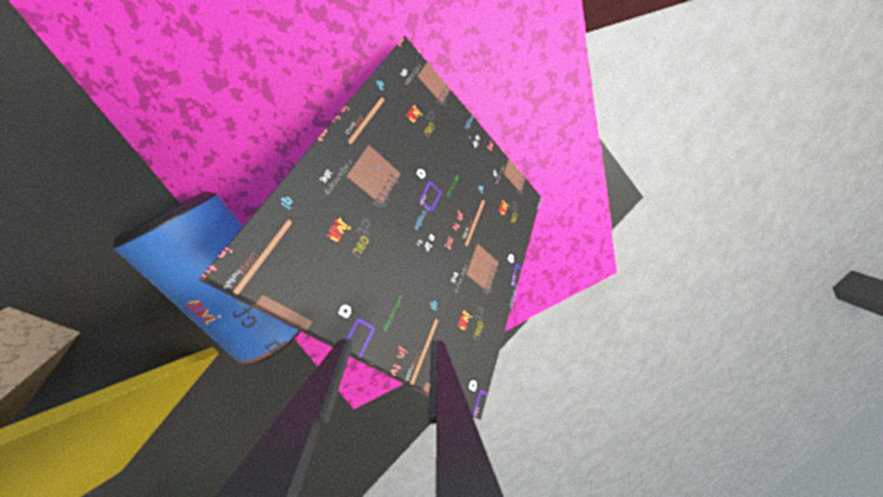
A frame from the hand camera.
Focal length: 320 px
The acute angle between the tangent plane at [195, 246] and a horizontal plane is 30°.
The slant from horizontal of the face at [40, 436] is 57°.
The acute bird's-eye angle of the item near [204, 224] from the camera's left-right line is 66°.
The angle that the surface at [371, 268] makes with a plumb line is 50°.
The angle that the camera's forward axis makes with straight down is 28°.
